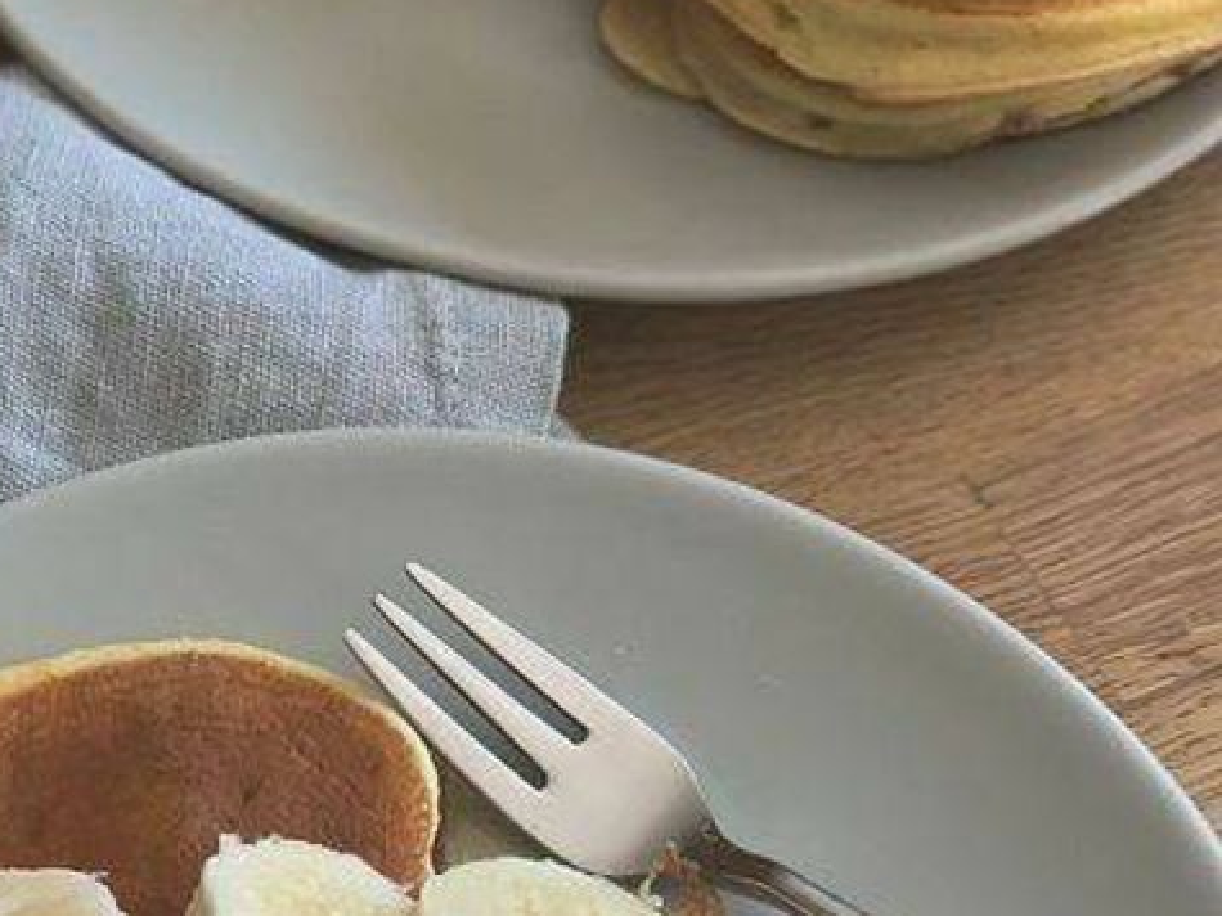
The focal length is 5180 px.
distance from camera to the fork tine near 526,654? Reply in plain English.
Answer:
The fork tine near 526,654 is at a depth of 61 centimetres.
Could you work out the distance between the fork tine near 526,654 and point 832,451? Reply in plain English.
Answer:
The straight-line distance between the fork tine near 526,654 and point 832,451 is 7 centimetres.
How far back from the lens is point 832,451? Reply in plain English.
Answer:
The distance from the camera to point 832,451 is 66 centimetres.
Camera-to-point 1,562 range? Reply in plain English.
Answer:
The photo places point 1,562 at a depth of 62 centimetres.
Estimate the camera's range to point 780,191. Reply in plain English.
Answer:
The depth of point 780,191 is 67 centimetres.
Give me the depth of point 289,410. Reply in plain English.
Answer:
The camera is separated from point 289,410 by 64 centimetres.
